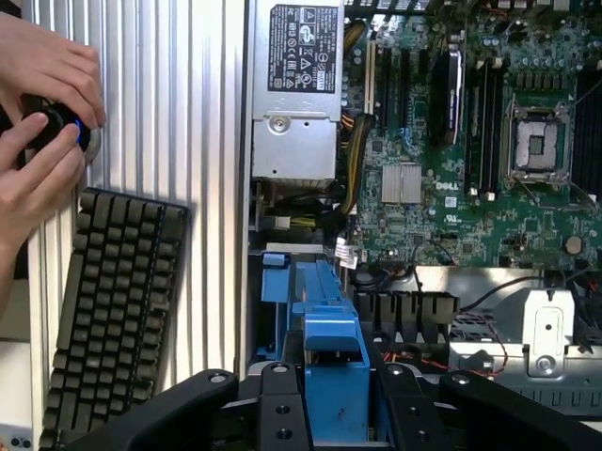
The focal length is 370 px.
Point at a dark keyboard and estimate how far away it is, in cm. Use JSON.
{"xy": [124, 263], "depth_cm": 42.2}
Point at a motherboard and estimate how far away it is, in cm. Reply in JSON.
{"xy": [482, 93], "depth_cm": 41.2}
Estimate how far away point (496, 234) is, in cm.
43.1
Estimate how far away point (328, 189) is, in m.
0.403
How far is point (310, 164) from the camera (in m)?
0.282
